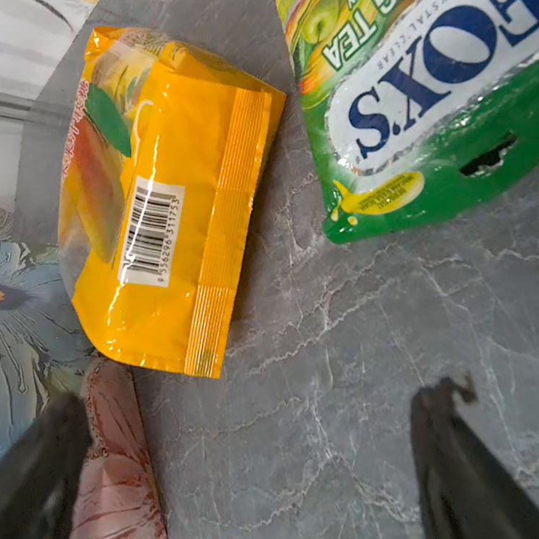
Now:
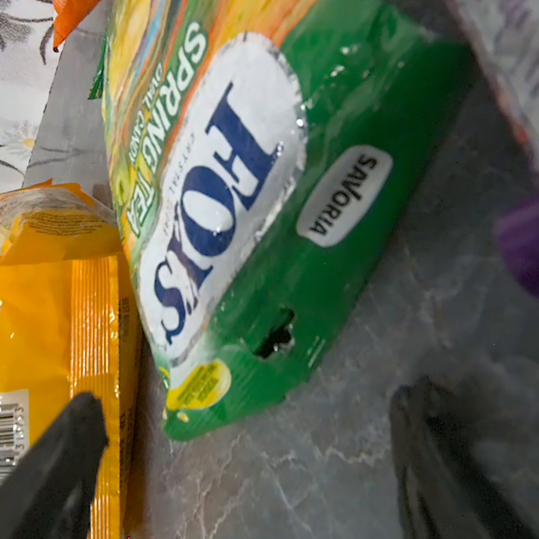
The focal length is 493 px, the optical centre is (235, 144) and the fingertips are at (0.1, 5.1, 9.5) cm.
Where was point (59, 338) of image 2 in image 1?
[215, 151]
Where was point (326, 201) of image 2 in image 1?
out of view
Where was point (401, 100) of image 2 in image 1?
out of view
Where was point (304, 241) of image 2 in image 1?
out of view
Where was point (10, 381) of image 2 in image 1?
[172, 176]
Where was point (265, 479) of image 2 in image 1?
[416, 277]
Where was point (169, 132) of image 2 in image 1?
out of view
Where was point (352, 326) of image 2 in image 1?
out of view
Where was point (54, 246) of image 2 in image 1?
[212, 75]
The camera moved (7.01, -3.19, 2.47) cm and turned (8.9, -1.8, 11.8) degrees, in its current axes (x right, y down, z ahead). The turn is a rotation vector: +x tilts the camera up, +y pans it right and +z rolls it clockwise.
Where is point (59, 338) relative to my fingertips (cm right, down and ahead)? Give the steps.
Match in image 1: (215, 151)
Lens distortion: small
Corrected for the turn = (215, 151) rotated by (-8.9, 1.8, -11.8) degrees = (240, 230)
Shift in x = 240 - 59 = 181 px
Pixels from centre = 240 - 235 = 5 px
Depth = (focal length · move right - pixels from centre · move ahead) / shift = (493 · 7.01 - 5 · 2.47) / 181 = (3455.93 - 12.35) / 181 = 3443.58 / 181 = 19.0 cm
Right of the camera ≈ -6.9 cm
Down from the camera ≈ 7.1 cm
Offset = (right, down, depth) - fingertips = (-6.9, 7.1, 19.0) - (0.1, 5.1, 9.5) = (-7.0, 2.0, 9.5) cm
Would the fingertips close on that exact spot? no
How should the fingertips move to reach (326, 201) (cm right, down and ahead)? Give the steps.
Match in image 1: out of view, so can't triangulate
Depth ≈ 9.1 cm
Right of the camera = (x - centre x) · depth / focal length = (326 - 235) · 9.1 / 493 = 1.7 cm
Down from the camera = (y - centre y) · depth / focal length = (201 - 144) · 9.1 / 493 = 1.1 cm
Offset = (right, down, depth) - fingertips = (1.7, 1.1, 9.1) - (0.1, 5.1, 9.5) = (1.6, -4.0, -0.4) cm
Would the fingertips close on that exact spot? no
